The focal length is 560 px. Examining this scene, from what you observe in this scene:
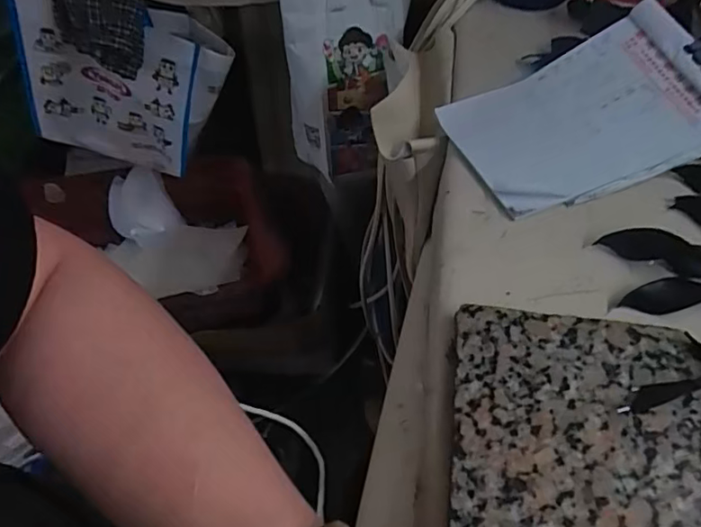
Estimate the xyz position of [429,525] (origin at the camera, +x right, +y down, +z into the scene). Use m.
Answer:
(0.040, 0.131, 0.283)

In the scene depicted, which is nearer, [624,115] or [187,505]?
[187,505]

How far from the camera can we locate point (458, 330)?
0.33m

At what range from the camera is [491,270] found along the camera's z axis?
0.38m

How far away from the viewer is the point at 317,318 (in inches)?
35.10

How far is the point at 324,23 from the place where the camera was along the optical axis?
685 mm

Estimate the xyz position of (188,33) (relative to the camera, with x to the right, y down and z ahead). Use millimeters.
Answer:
(-200, -284, 689)

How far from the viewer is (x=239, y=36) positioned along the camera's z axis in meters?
0.83

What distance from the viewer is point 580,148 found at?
1.412 ft

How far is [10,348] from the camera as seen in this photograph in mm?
241

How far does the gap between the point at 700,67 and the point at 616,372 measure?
292 mm

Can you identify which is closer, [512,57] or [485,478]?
[485,478]

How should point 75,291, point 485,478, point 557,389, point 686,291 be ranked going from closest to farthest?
point 75,291
point 485,478
point 557,389
point 686,291

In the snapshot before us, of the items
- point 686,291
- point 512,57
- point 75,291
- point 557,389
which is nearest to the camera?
point 75,291

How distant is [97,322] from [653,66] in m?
0.47

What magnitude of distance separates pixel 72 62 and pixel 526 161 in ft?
1.94

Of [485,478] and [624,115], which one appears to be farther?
[624,115]

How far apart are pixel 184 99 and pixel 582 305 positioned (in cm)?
60.1

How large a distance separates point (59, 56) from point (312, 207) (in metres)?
0.47

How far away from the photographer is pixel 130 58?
678 millimetres

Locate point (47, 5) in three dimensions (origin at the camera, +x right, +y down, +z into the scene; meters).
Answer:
(-0.350, -0.298, 0.647)

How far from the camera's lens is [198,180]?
102.6 cm

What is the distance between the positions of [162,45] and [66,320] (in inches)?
21.36
